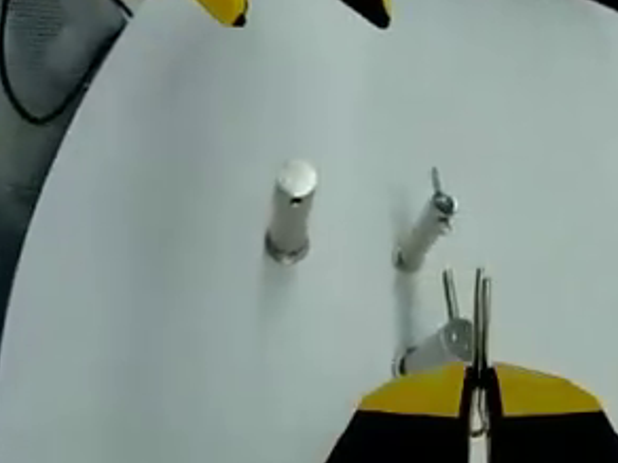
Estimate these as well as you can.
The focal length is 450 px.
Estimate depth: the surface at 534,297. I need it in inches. I'd say 10.1 in.
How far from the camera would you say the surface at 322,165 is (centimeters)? Roughly 28.7 cm.
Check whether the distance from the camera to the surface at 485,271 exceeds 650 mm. Nope
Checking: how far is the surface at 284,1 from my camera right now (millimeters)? Looks like 370 mm.
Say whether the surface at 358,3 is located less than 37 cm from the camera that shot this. Yep
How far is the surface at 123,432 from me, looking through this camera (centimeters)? Around 19.6 cm.
